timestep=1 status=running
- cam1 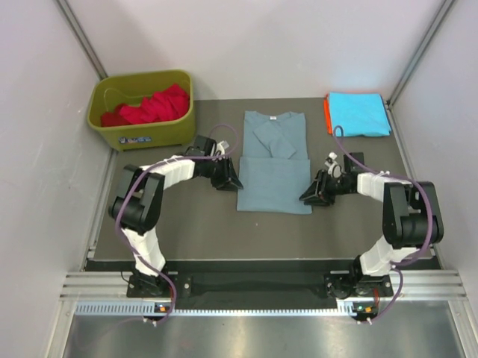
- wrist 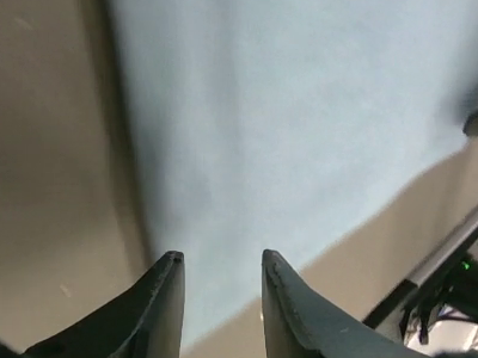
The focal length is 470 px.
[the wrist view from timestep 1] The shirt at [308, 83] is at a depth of 185 mm.
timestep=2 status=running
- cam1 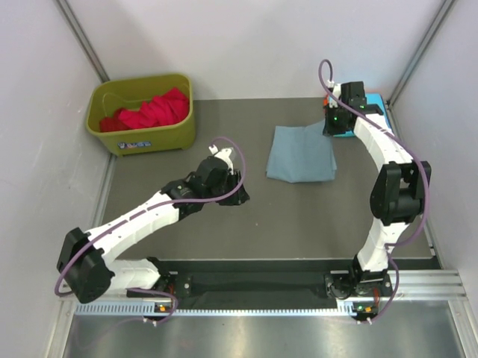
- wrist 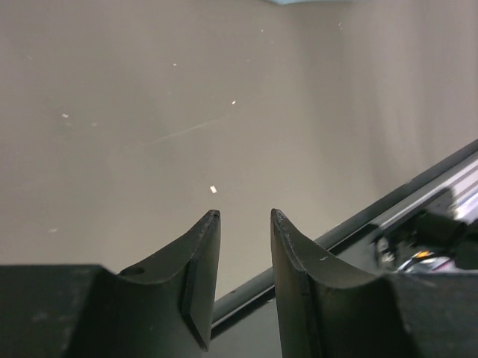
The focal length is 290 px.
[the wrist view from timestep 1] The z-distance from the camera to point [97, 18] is 123 mm.
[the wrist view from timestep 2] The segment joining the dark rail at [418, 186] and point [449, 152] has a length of 90 mm.
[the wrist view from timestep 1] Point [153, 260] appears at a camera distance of 173 mm.
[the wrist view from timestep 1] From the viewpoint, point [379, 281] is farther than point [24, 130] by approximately 277 mm.
